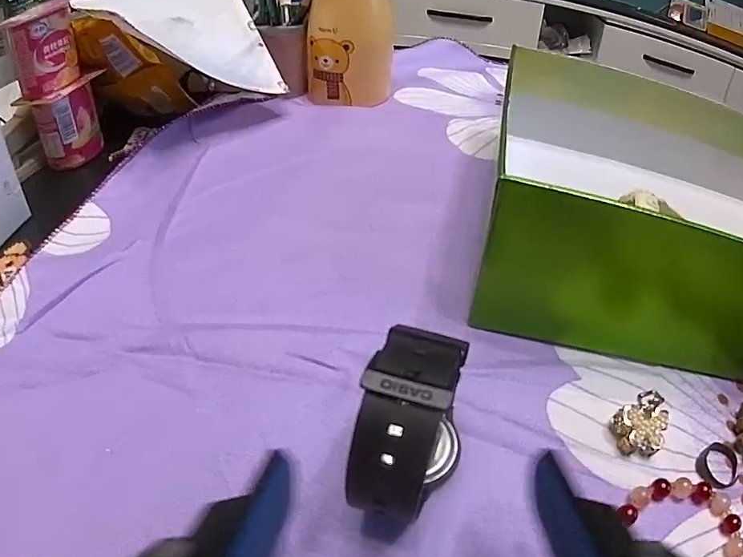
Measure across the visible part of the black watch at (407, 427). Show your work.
Real span ≈ 4.7 cm
Endpoints: (393, 515), (424, 330)
Apparent span = √((424 - 393)² + (515 - 330)²) = 188 px
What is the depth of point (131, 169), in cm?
27.9
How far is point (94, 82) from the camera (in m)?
0.283
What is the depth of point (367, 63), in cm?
33.8
